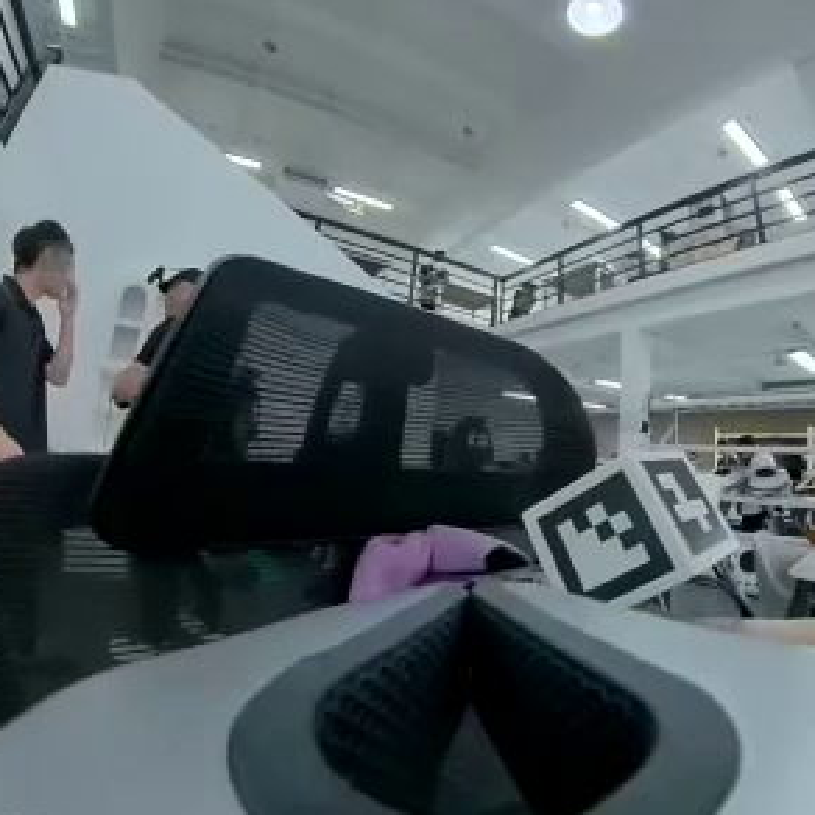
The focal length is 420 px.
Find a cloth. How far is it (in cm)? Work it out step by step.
Pixel: (400, 559)
Opposite edges: (356, 571), (504, 542)
Apparent size = √((504 - 356)² + (571 - 542)²) = 151 px
True size ≈ 9.6 cm
Distance from the camera = focal length · true size / apparent size = 420 · 9.6 / 151 = 26.7 cm
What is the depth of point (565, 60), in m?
4.342
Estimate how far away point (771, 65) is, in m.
3.205
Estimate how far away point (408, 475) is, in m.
0.269
